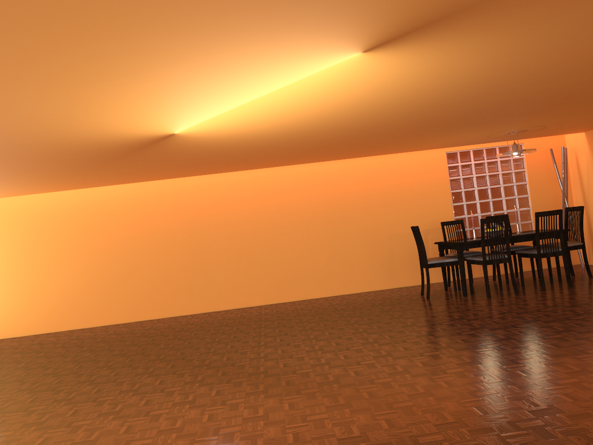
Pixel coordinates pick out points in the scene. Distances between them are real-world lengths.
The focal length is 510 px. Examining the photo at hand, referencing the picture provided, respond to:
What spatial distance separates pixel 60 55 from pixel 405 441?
2.09 m

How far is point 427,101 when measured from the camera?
3707mm

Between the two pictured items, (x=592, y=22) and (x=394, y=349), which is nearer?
(x=592, y=22)

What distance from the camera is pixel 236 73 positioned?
2.56 meters

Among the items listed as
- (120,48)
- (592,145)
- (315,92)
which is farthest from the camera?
(592,145)

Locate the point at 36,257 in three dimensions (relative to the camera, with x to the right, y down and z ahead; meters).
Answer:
(-3.30, 0.44, 6.52)

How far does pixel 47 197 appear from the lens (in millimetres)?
6540

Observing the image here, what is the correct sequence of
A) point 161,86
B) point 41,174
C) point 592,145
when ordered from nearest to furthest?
point 161,86, point 41,174, point 592,145

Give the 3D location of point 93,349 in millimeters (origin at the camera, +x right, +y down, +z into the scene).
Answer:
(-1975, 1231, 4997)

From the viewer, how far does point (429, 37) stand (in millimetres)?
2373

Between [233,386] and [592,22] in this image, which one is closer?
[592,22]

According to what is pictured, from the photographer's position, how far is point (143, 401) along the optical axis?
3.06 meters

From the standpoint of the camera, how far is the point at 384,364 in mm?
3229

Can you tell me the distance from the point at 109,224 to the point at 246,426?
475 centimetres

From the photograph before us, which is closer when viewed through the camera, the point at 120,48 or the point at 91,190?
the point at 120,48

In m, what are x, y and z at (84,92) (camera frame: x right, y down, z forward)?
(-1.06, -0.65, 2.57)

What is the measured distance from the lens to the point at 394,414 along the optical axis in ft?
7.84

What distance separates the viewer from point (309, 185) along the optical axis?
6.75m

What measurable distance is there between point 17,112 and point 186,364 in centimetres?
211

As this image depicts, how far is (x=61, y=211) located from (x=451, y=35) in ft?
18.5

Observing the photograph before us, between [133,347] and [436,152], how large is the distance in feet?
14.8

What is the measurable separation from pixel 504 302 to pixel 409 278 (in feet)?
6.67

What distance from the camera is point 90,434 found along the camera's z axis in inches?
103
